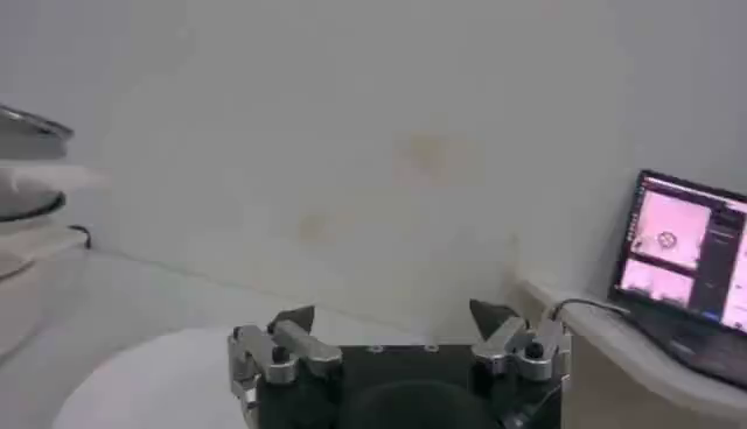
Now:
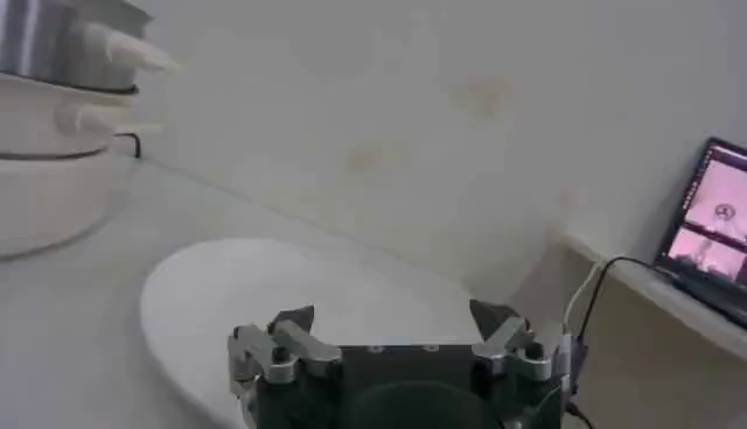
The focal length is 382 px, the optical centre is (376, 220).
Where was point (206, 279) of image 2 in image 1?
[137, 386]
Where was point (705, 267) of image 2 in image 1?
[658, 295]
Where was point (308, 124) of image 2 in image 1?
[256, 198]
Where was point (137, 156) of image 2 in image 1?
[87, 247]
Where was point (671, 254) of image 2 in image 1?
[623, 286]
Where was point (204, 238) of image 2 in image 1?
[149, 332]
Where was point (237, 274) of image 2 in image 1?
[174, 373]
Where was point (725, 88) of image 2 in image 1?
[646, 124]
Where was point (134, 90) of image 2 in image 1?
[60, 201]
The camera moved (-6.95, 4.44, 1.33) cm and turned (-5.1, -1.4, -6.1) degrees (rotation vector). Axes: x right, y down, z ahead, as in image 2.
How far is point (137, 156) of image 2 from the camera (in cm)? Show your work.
Same point in image 1: (87, 247)
Lens distortion: small
Without the rotation = (87, 247) rotated by (5.1, 1.4, 6.1) degrees = (102, 183)
Disparity in x = 102 - 137 = -35 px
Pixels from centre = 102 - 376 = -274 px
Depth = (focal length * move right - pixels from centre * move ahead) / disparity = (382 * (-6.95) - (-274) * 1.33) / (-35) = (-2654.9 - (-364.42)) / (-35) = -2290.48 / (-35) = 65.4 cm
